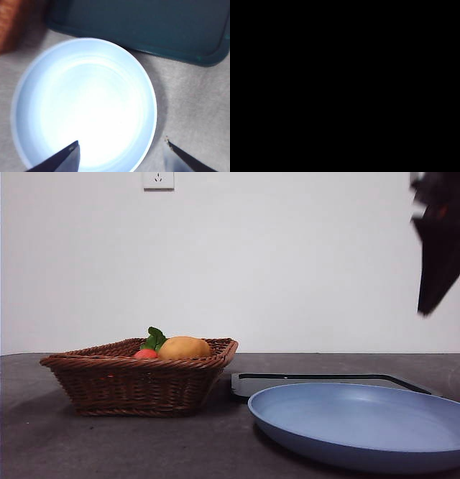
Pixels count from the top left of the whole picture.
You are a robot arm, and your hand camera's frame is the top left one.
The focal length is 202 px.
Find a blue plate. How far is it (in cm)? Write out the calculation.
Pixel: (84, 112)
Edge pixels: (21, 78), (148, 149)
Size in pixels = √((148 - 21)² + (149 - 78)²) = 145 px
Real size ≈ 19.7 cm
Distance from the camera = focal length × real size / size in pixels = 202 × 19.7 / 145 = 27.4 cm
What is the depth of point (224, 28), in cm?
24.9
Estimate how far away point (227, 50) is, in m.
0.244
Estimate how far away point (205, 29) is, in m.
0.254
